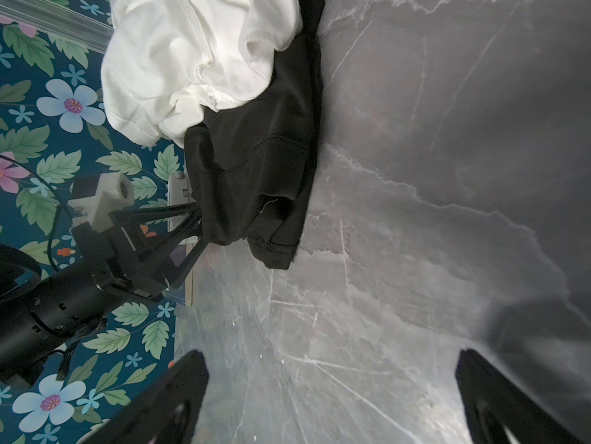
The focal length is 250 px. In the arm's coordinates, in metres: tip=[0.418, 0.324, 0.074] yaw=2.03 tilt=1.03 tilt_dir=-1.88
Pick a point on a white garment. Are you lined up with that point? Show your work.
White garment: pixel (187, 57)
Where the gripper would land if lowered vertically: (408, 335)
Error right in the picture ≈ -0.145 m
Error up in the picture ≈ 0.196 m
Picture right, in the arm's axes = (cos(yaw), sin(yaw)) = (cos(2.03), sin(2.03)) = (-0.443, 0.896)
Picture up, in the arm's axes = (-sin(yaw), cos(yaw)) = (-0.896, -0.443)
Move = error right * picture right + error up * picture up = -0.145 * (-0.443, 0.896) + 0.196 * (-0.896, -0.443) = (-0.111, -0.217) m
Target = tip + move = (0.418, 0.324) + (-0.111, -0.217) = (0.307, 0.107) m
Distance to move = sqrt((-0.111)^2 + (-0.217)^2) = 0.244 m
Lined up (within 0.02 m)? 0.244 >= 0.02, so no
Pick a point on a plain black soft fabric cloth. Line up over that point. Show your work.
Plain black soft fabric cloth: pixel (223, 145)
Where the gripper would land if lowered vertically: (408, 335)
Error right in the picture ≈ -0.139 m
Error up in the picture ≈ 0.129 m
Picture right, in the arm's axes = (cos(yaw), sin(yaw)) = (cos(2.03), sin(2.03)) = (-0.443, 0.896)
Picture up, in the arm's axes = (-sin(yaw), cos(yaw)) = (-0.896, -0.443)
Move = error right * picture right + error up * picture up = -0.139 * (-0.443, 0.896) + 0.129 * (-0.896, -0.443) = (-0.054, -0.182) m
Target = tip + move = (0.418, 0.324) + (-0.054, -0.182) = (0.364, 0.142) m
Distance to move = sqrt((-0.054)^2 + (-0.182)^2) = 0.190 m
Lined up to begin with (within 0.02 m)? 0.190 >= 0.02, so no
